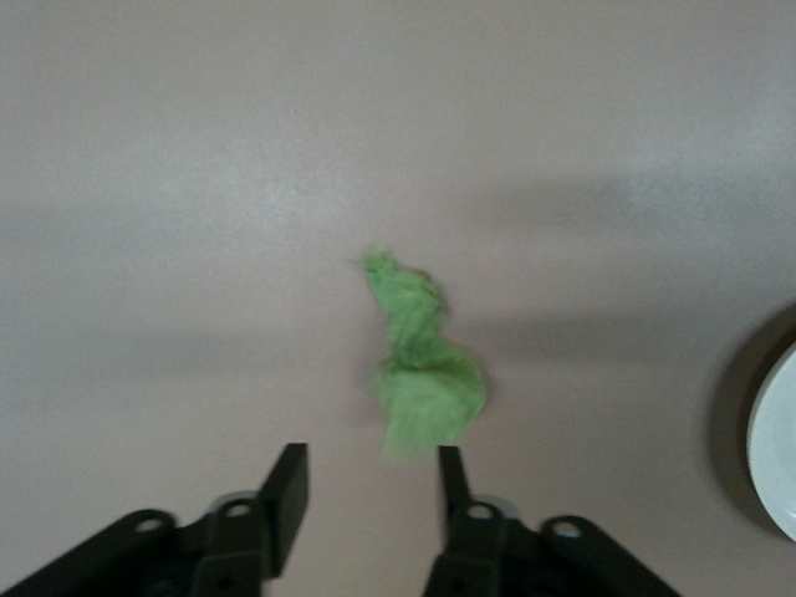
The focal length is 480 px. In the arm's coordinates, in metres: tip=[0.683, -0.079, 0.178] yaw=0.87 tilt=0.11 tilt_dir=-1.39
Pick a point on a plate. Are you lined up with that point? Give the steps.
Plate: pixel (772, 422)
Where the gripper would land: (404, 349)
Error right in the picture ≈ 0.254 m
Error up in the picture ≈ -0.051 m
Picture right, in the arm's axes = (cos(yaw), sin(yaw)) = (cos(0.87), sin(0.87)) = (0.645, 0.764)
Picture up, in the arm's axes = (-sin(yaw), cos(yaw)) = (-0.764, 0.645)
Move = error right × picture right + error up × picture up = 0.254 × (0.645, 0.764) + (-0.051) × (-0.764, 0.645) = (0.203, 0.161) m
Target = tip + move = (0.683, -0.079) + (0.203, 0.161) = (0.886, 0.082) m
Length of the move = √(0.203² + 0.161²) = 0.259 m
Lined up (within 0.02 m)? 0.259 ≥ 0.02, so no
